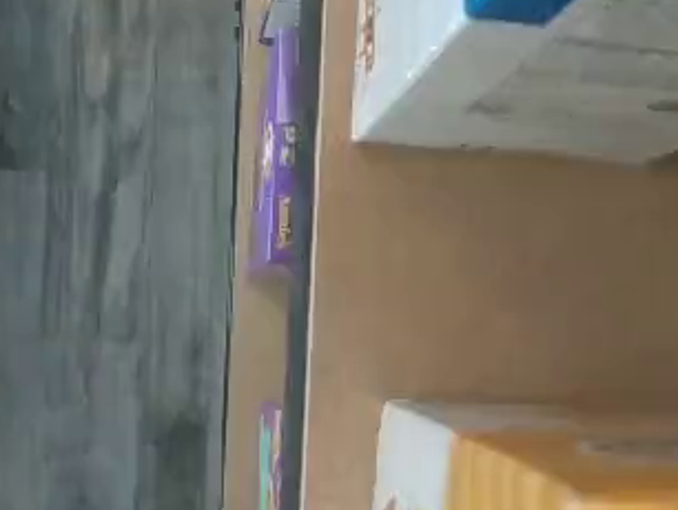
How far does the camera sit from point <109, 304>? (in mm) About 1022 millimeters from the camera.
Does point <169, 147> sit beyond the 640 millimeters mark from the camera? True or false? True.
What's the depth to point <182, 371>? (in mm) 1024 millimeters, roughly.
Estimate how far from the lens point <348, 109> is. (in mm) Roughly 316 millimeters from the viewpoint.
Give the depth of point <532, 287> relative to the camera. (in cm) About 31.7 centimeters.
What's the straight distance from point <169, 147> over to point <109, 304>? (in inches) They're about 5.0 inches apart.
